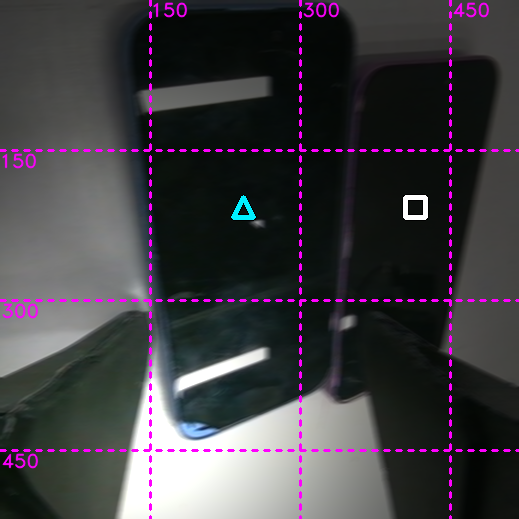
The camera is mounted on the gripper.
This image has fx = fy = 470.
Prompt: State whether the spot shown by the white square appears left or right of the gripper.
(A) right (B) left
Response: A

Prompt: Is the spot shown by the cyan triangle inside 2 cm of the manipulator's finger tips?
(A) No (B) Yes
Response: A

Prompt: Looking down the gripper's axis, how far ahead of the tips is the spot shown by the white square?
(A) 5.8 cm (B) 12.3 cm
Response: A

